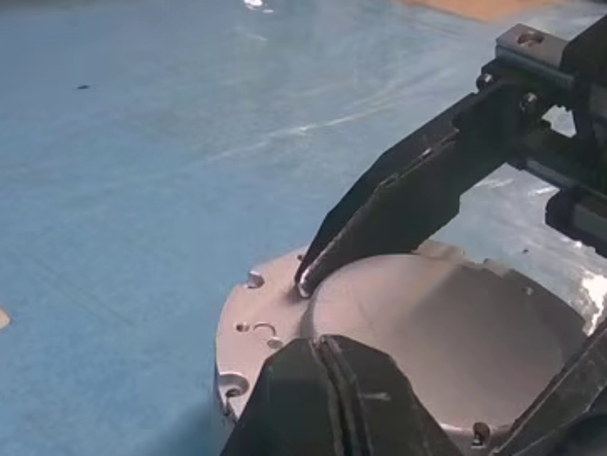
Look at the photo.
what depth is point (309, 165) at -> roughly 31.7 centimetres
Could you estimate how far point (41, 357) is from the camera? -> roughly 17.7 centimetres
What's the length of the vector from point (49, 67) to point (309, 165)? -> roughly 17.1 centimetres
